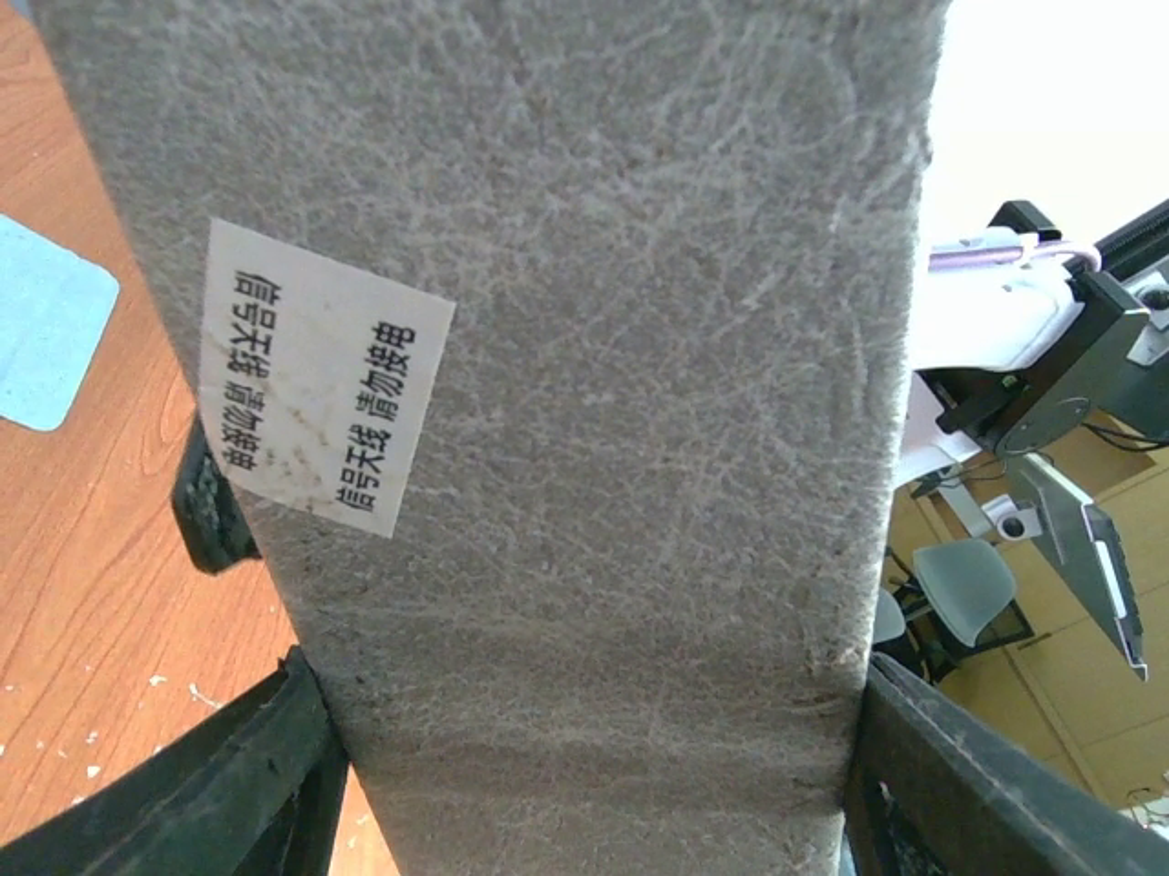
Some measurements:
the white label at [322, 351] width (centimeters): 2.3
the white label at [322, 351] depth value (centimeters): 7.0
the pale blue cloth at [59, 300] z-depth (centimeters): 39.8
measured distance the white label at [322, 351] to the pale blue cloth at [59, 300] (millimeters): 429
